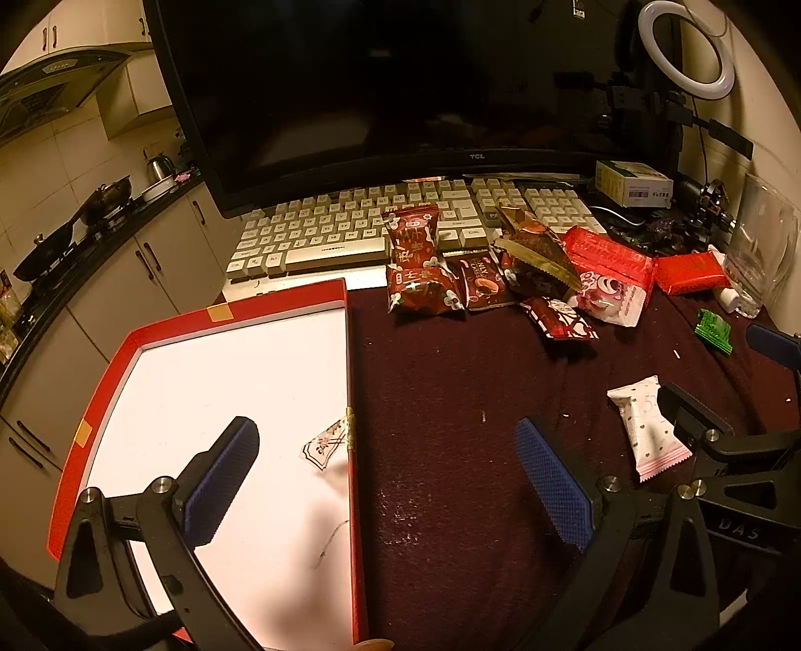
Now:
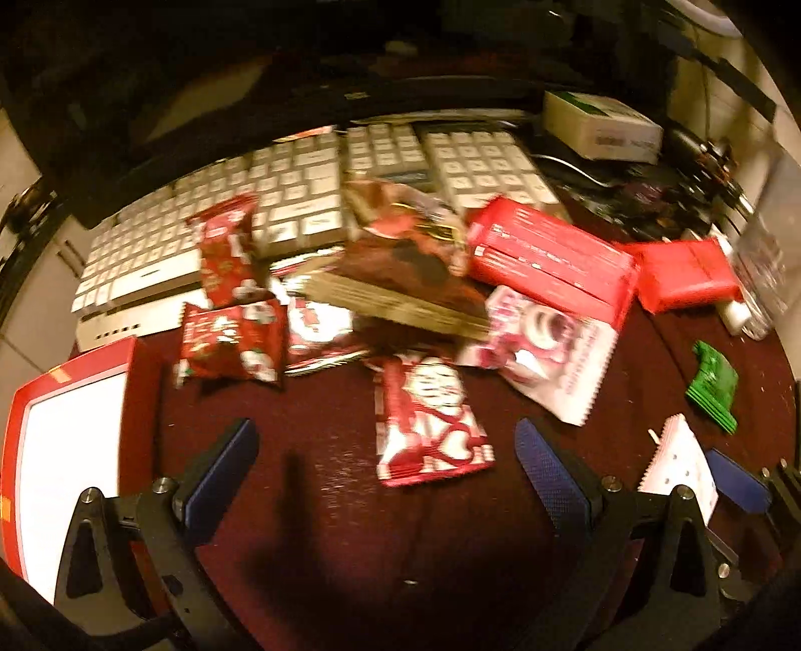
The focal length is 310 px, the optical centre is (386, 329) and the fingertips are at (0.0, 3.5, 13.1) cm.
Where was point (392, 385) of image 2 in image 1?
[541, 306]
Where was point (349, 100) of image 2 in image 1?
[472, 159]
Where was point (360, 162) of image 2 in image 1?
[487, 201]
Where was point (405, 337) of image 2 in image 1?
[539, 289]
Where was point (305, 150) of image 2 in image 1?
[446, 189]
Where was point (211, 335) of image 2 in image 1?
[421, 279]
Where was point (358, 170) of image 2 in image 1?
[487, 206]
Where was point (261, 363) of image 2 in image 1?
[457, 298]
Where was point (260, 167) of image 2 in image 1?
[415, 194]
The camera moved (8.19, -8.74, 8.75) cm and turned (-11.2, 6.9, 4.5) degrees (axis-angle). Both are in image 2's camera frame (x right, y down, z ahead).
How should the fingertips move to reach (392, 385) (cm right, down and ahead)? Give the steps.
Match in image 1: (541, 306)
Lens distortion: small
With the camera's turn undone = (541, 306) rotated by (11.2, -6.9, -4.5) degrees = (497, 235)
Shift in y = 235 - 385 = -150 px
Pixels from centre = 235 - 329 = -94 px
Depth = (focal length * move down - pixels from centre * move ahead) / shift = (310 * (-8.74) - (-94) * 8.75) / (-150) = (-2709.4 - (-822.5)) / (-150) = -1886.9 / (-150) = 12.6 cm
Right of the camera = (x - centre x) * depth / focal length = (392 - 386) * 12.6 / 310 = 0.2 cm
Down from the camera = (y - centre y) * depth / focal length = (385 - 329) * 12.6 / 310 = 2.3 cm
From the fingertips = (right, down, depth) - fingertips = (0.2, 2.3, 12.6) - (0.0, 3.5, 13.1) = (0.2, -1.2, -0.5) cm
Is that point where the fingertips would close? maybe
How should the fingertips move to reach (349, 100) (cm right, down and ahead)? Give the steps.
Match in image 1: (472, 159)
Lens distortion: too large to triangulate
Depth by eye: about 21.1 cm
Right of the camera: about -3.2 cm
Down from the camera: about -19.6 cm
From the fingertips = (right, down, depth) - fingertips = (-3.2, -19.6, 21.1) - (0.0, 3.5, 13.1) = (-3.2, -23.1, 8.0) cm
Is that point where the fingertips would close? no
